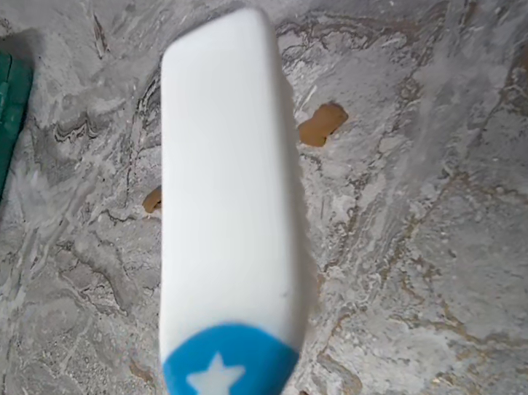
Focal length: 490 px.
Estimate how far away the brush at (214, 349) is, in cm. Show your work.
Actual size ≈ 3.0 cm
Edge pixels: (159, 348), (298, 351)
Size in pixels = √((298 - 159)² + (351 - 348)²) = 139 px
Depth = focal length · actual size / size in pixels = 490 · 3.0 / 139 = 10.6 cm
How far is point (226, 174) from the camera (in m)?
0.116
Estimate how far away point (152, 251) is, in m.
0.337
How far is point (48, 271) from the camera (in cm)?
42.3
